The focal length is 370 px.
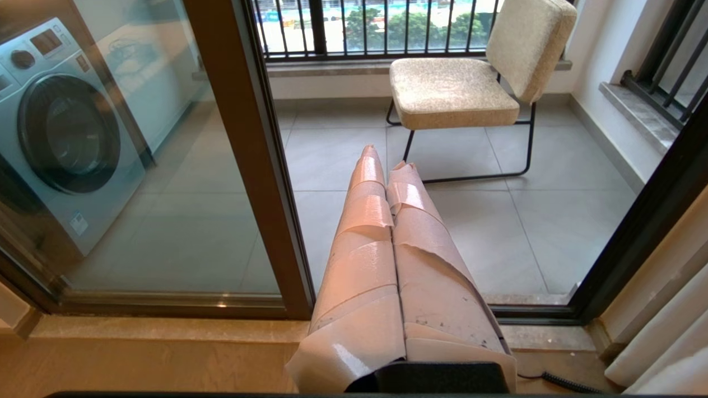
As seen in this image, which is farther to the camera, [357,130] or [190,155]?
[357,130]

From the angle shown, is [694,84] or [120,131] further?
[694,84]

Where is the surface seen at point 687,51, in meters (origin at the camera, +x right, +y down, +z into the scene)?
(1.491, -0.662, 1.622)

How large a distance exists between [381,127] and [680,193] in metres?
1.597

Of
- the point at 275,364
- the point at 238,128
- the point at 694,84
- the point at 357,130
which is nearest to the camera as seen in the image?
the point at 238,128

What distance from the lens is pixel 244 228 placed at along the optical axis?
101.6 centimetres

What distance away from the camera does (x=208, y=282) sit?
47.49 inches

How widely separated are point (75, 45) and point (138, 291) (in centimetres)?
86.1

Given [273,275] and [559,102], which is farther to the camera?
[559,102]

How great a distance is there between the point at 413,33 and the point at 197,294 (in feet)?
6.387

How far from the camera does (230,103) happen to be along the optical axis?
0.734 meters

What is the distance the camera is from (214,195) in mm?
936

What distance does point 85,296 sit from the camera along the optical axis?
123.3 cm

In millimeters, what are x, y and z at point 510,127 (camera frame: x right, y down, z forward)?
(931, -424, 2161)

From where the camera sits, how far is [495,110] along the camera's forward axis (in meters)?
1.583

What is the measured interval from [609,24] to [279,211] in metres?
2.050

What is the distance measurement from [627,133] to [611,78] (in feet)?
1.079

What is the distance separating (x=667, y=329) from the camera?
0.834 m

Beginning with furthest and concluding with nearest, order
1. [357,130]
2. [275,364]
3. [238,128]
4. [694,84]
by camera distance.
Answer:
[357,130], [694,84], [275,364], [238,128]

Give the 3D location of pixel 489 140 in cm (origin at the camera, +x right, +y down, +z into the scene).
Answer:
(77.9, -33.2, 208.6)

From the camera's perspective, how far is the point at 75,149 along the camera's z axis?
839 mm

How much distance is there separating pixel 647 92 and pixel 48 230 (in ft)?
8.124

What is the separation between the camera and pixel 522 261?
148.5cm
